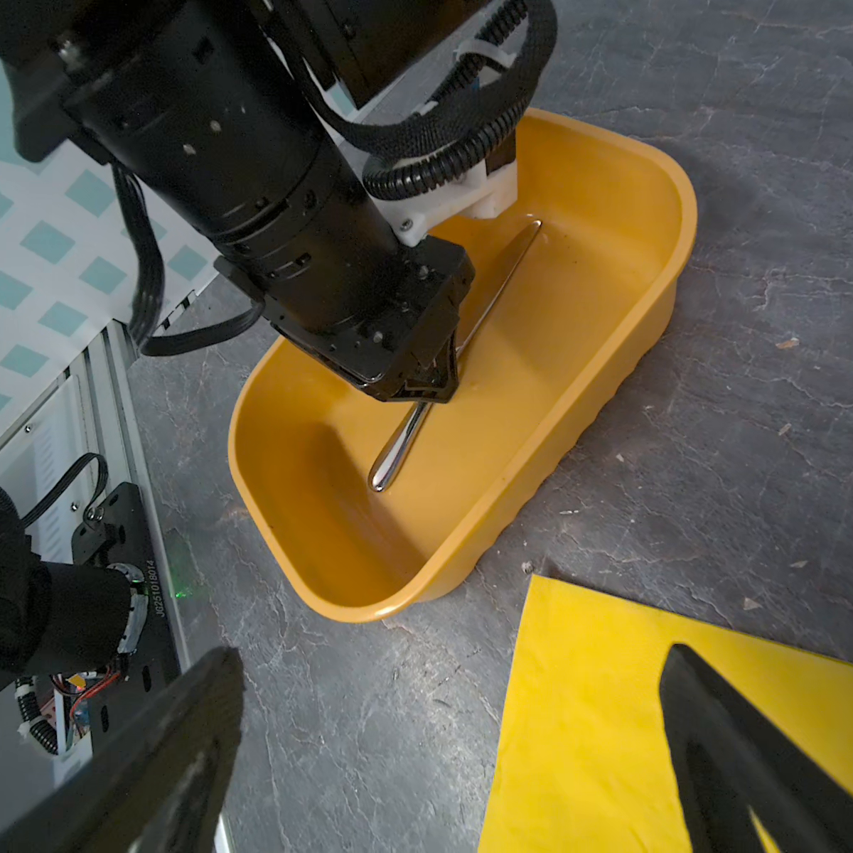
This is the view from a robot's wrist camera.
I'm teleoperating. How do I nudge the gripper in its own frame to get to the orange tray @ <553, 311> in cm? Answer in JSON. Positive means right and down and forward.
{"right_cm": 6.4, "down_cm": -0.9, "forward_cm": 21.1}

